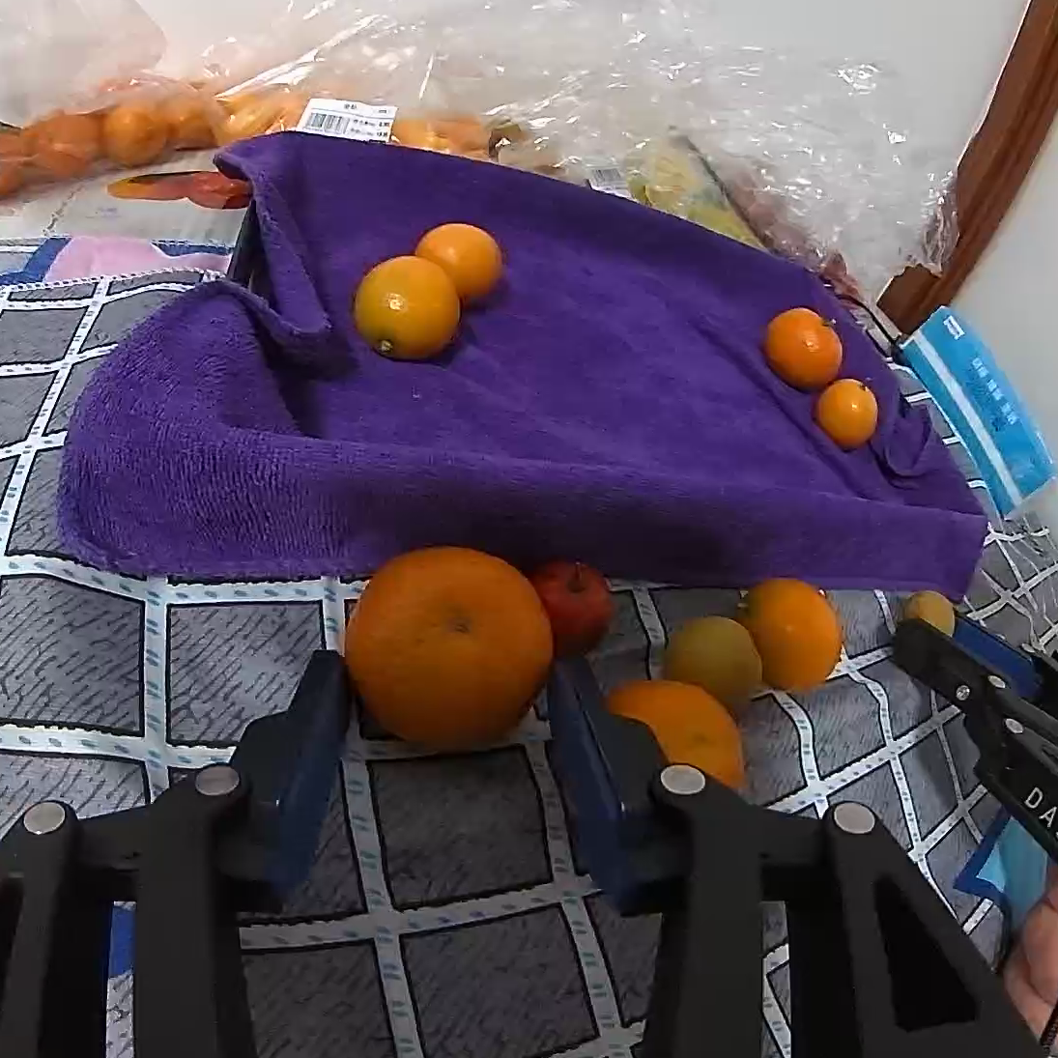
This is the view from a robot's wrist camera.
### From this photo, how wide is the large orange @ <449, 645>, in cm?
4 cm

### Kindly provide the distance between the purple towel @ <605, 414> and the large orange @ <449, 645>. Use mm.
126 mm

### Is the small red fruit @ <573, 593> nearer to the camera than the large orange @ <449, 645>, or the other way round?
the large orange

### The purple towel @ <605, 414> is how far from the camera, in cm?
20 cm

